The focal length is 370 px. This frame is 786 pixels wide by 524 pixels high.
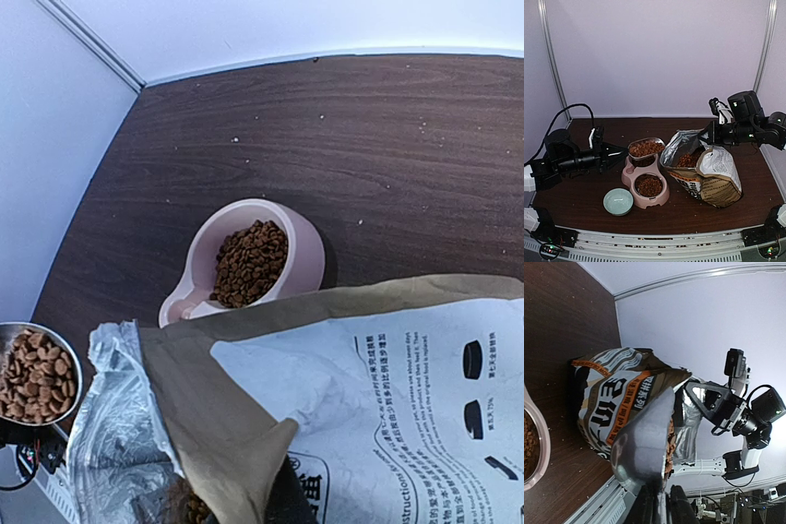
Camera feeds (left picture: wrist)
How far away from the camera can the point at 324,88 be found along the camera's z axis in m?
0.51

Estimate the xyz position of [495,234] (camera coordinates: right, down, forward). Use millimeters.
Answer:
(238, -28, 324)

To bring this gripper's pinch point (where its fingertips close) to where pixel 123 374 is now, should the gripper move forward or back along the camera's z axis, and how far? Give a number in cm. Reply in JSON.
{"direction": "forward", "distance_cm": 2.1}

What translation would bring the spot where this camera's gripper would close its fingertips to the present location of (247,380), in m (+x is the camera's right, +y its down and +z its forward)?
(-0.005, -0.015, 0.025)

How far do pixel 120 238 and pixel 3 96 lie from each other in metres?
0.41

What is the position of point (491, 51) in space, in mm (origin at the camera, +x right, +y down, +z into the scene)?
(328, -299, 397)

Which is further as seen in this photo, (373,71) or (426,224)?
(373,71)

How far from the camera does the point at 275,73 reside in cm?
57.2

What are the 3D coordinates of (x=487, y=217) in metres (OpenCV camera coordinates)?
(0.234, -0.045, 0.334)

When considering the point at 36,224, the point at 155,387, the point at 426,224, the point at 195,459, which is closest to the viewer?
the point at 195,459

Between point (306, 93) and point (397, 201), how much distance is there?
0.24 metres

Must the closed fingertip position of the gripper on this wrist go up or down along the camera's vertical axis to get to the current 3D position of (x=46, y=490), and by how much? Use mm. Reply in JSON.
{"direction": "down", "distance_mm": 330}

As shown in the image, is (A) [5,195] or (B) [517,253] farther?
(A) [5,195]

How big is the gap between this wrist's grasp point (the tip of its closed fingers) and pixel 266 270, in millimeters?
303

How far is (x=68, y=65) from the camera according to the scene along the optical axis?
666 millimetres

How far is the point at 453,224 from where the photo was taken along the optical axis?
0.35 m

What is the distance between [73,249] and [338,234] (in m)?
0.52

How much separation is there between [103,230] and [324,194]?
0.41m

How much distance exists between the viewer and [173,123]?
2.134 ft

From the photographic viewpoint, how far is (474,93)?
38.8 centimetres

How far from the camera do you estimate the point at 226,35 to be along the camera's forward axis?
1.932 ft

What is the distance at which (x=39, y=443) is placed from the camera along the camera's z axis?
0.50m

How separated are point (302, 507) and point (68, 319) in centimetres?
63.3

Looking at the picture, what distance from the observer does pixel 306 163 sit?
46.8 cm

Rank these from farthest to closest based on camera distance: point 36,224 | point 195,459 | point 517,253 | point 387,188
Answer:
point 36,224 > point 387,188 > point 517,253 > point 195,459

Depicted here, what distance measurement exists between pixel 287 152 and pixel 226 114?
6.59 inches

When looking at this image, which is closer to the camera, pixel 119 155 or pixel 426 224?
pixel 426 224
